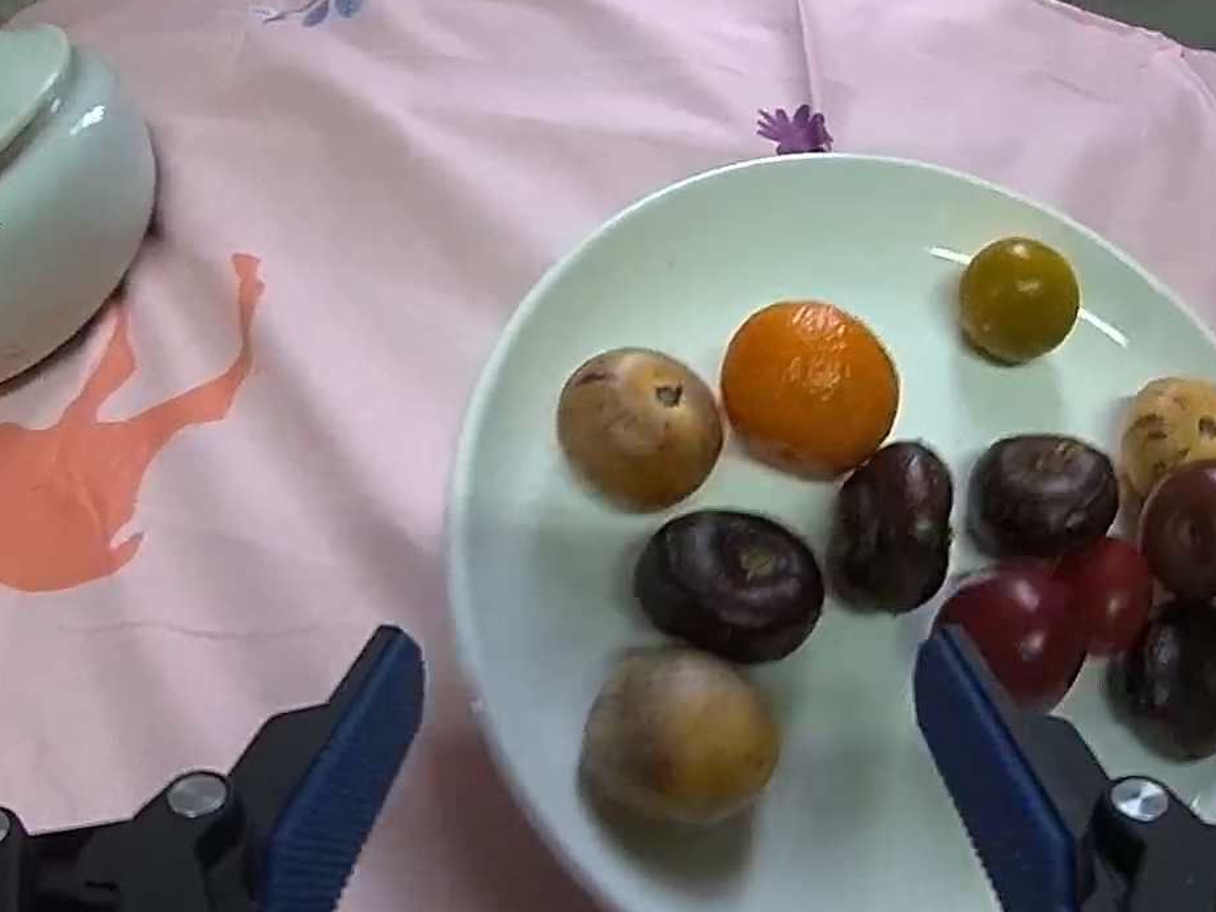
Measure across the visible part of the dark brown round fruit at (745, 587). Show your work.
Actual size ≈ 4.3 cm
Endpoints: (644, 547), (818, 617)
Size in pixels = √((818 - 644)² + (617 - 547)²) = 188 px
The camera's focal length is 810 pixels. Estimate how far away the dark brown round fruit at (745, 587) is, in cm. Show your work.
Distance = focal length × actual size / size in pixels = 810 × 4.3 / 188 = 18.5 cm
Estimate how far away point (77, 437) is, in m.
0.202
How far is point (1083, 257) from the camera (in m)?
0.250
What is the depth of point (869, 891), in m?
0.161
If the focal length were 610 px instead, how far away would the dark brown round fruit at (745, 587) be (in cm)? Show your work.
Distance = focal length × actual size / size in pixels = 610 × 4.3 / 188 = 14.0 cm
